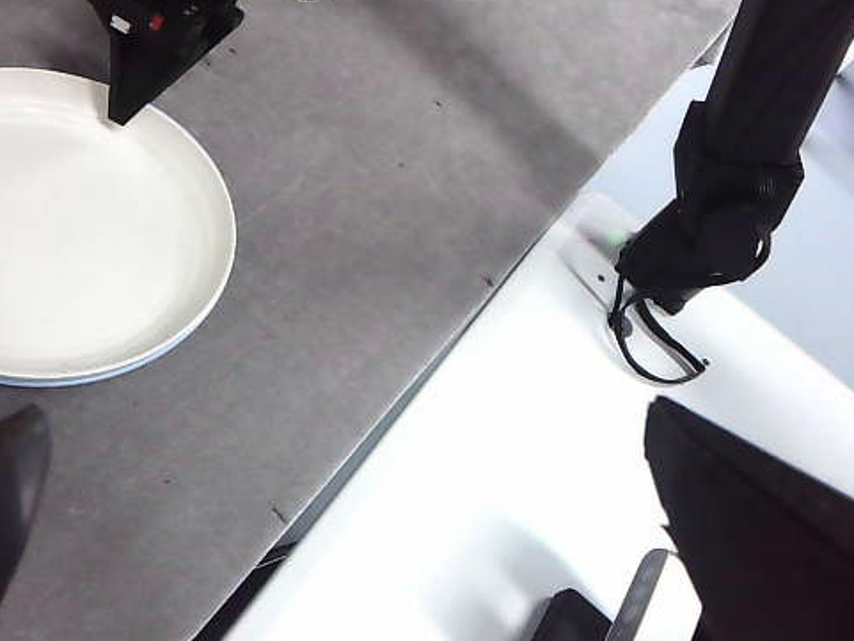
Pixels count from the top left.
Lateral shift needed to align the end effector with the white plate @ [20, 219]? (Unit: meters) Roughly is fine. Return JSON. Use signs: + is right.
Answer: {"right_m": -0.19}
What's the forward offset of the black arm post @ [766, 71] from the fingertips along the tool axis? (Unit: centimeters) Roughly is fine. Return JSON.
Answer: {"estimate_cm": 37}
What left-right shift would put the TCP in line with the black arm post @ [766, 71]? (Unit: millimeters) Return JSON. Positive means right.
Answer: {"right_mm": 242}
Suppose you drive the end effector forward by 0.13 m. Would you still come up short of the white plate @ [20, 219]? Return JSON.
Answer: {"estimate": true}
